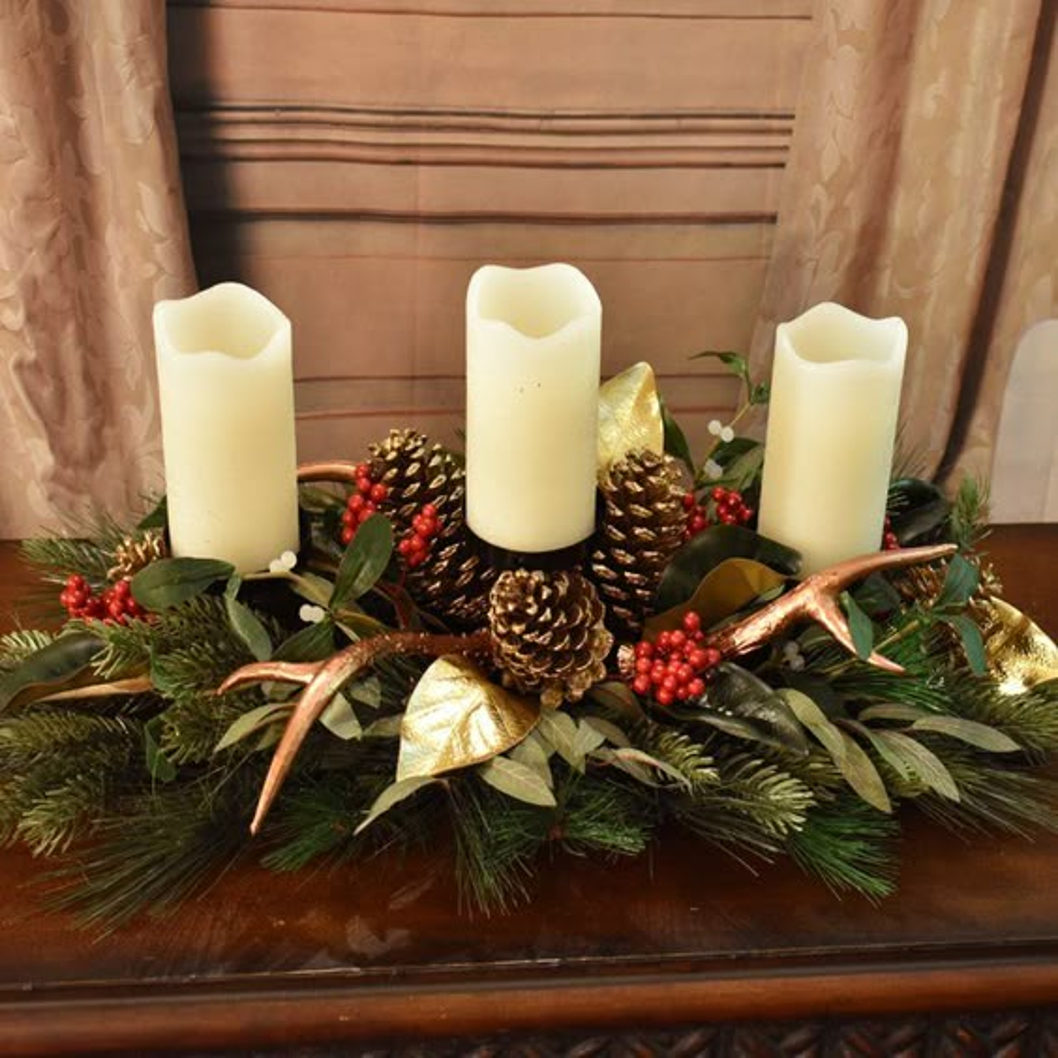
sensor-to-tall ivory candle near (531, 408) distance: 109.7 centimetres
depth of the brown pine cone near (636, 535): 116.9 centimetres
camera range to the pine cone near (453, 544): 116.6 centimetres
